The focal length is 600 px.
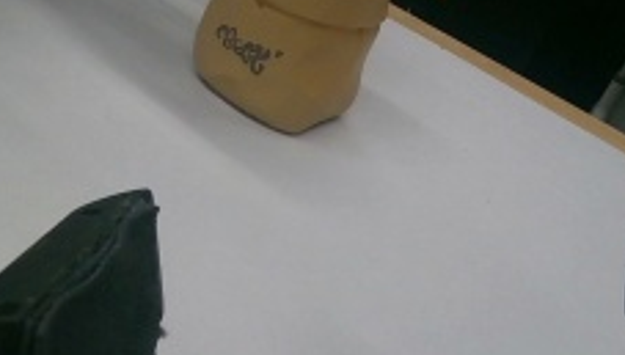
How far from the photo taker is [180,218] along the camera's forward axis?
0.735 ft

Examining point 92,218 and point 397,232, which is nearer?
point 92,218

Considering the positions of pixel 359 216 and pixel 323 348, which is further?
pixel 359 216

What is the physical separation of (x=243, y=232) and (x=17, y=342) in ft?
0.549

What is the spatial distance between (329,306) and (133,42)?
0.633 ft

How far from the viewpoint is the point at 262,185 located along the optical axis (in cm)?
25.3

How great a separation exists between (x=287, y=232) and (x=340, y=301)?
37 millimetres

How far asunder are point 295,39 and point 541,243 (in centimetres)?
14.8

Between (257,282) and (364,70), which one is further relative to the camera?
(364,70)

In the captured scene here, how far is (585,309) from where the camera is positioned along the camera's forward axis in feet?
0.806

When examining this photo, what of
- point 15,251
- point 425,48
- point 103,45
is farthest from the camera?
point 425,48

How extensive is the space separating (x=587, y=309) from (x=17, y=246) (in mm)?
218

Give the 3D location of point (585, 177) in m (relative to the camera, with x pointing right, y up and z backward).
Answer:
(0.164, 0.000, -0.349)

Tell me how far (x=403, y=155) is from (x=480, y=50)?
5.416 feet

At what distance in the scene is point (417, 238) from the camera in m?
0.253

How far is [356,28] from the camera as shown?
27.0cm

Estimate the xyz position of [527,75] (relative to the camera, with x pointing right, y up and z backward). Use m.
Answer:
(0.639, 0.303, -1.745)

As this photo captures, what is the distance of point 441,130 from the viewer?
345 millimetres

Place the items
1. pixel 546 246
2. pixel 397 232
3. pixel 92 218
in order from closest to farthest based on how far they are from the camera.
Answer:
pixel 92 218 → pixel 397 232 → pixel 546 246

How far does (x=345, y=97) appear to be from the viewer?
0.299 m

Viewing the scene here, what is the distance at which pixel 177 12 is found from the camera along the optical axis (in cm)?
37.1

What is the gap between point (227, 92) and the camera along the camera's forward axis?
0.958 feet

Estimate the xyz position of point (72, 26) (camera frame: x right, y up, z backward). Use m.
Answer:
(-0.125, 0.079, -0.320)
